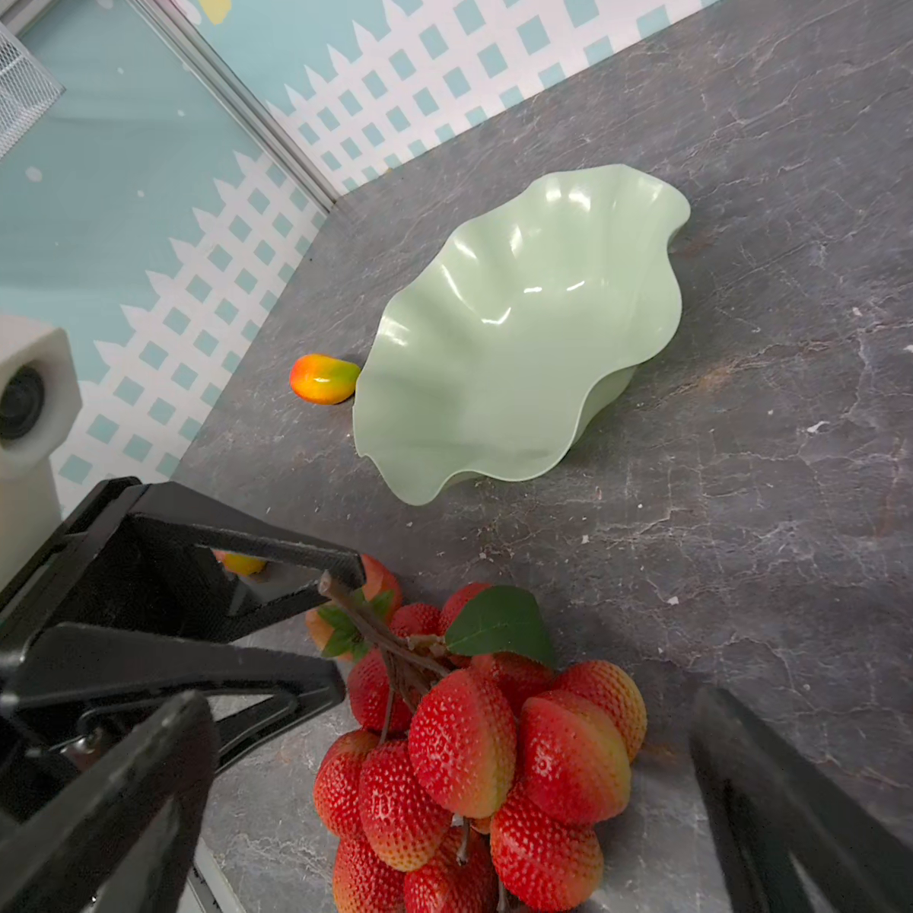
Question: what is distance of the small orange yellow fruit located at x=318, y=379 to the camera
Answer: 18.7 inches

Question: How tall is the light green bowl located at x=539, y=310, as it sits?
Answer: 2.4 inches

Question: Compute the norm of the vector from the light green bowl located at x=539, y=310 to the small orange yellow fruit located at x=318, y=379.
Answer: 8.6 inches

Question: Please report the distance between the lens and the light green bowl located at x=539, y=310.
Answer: 14.6 inches

